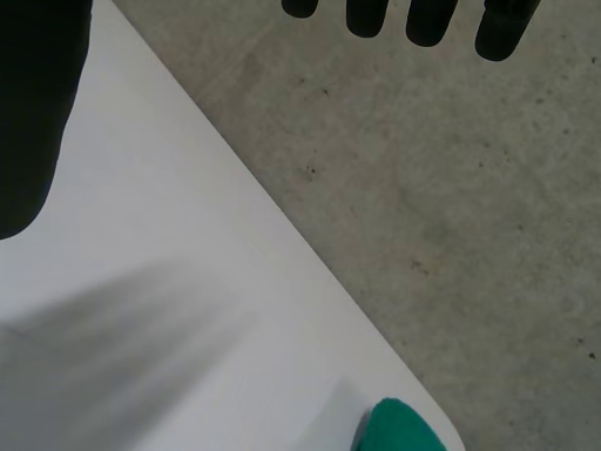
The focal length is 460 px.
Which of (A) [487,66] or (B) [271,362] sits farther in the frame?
(A) [487,66]

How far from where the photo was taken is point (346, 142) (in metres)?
0.676

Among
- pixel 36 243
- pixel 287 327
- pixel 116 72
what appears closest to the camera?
pixel 36 243

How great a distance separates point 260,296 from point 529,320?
15.66 inches

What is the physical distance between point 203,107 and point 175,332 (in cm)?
48.1

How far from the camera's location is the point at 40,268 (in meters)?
0.272

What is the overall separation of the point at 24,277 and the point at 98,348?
5.8 cm

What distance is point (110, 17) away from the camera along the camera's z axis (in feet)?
2.206

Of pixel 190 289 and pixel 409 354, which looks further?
pixel 409 354

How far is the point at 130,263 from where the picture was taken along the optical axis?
13.41 inches

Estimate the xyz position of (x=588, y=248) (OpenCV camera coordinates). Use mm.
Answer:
(373, 29, 614)

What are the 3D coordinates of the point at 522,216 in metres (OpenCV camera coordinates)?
(0.297, -0.012, 0.628)

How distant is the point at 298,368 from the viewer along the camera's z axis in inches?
17.20

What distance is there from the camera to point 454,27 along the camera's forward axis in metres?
0.614

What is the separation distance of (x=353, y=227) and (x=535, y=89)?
30.3cm

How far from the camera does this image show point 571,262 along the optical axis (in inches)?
24.47

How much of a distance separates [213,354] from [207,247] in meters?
0.126

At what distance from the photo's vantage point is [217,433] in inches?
11.89

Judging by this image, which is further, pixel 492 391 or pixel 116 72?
pixel 492 391

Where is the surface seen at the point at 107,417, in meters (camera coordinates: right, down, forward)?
(-0.103, 0.102, 0.246)

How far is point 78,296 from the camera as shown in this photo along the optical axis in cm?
28.0

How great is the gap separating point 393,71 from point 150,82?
340 millimetres

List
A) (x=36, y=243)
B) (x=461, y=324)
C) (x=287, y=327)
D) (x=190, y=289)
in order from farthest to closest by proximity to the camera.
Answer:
(x=461, y=324), (x=287, y=327), (x=190, y=289), (x=36, y=243)
